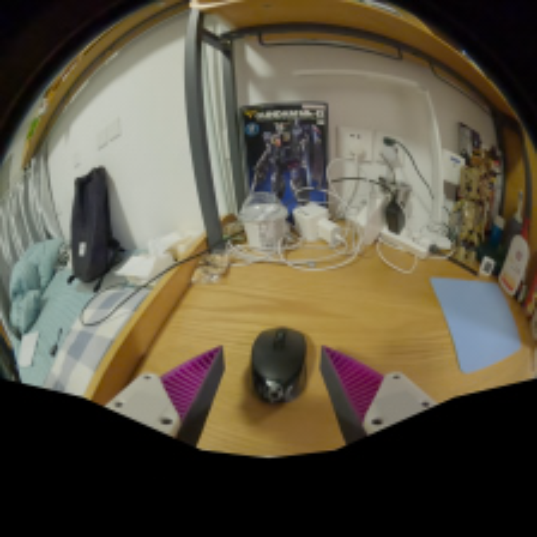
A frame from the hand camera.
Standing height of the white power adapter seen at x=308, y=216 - 6 centimeters
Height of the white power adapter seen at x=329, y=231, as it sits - 5 centimeters
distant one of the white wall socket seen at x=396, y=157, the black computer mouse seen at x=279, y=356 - The white wall socket
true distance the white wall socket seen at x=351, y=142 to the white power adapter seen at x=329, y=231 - 25 centimeters
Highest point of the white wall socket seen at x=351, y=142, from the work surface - 24 centimeters
